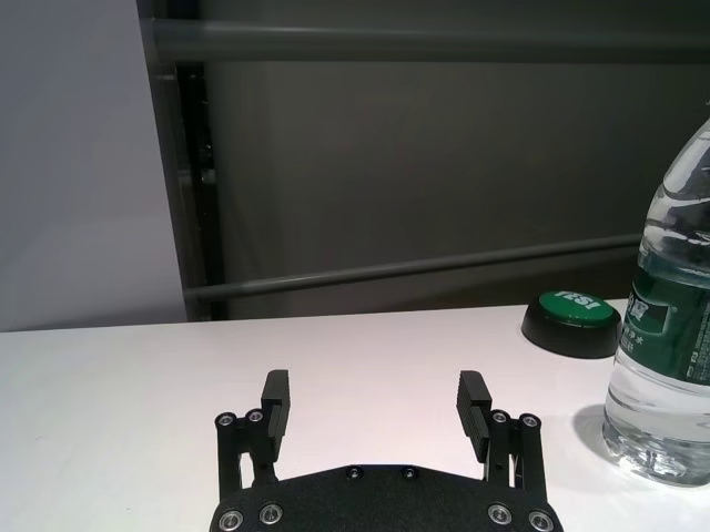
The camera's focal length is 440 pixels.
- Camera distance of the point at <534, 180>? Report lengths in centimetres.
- 97.6 cm.
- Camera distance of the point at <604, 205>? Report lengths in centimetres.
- 105.1 cm.
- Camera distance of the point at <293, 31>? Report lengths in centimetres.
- 56.0 cm.
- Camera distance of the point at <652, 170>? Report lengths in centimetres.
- 105.6 cm.
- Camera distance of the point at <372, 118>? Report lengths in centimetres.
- 84.0 cm.
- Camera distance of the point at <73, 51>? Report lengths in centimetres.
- 39.0 cm.
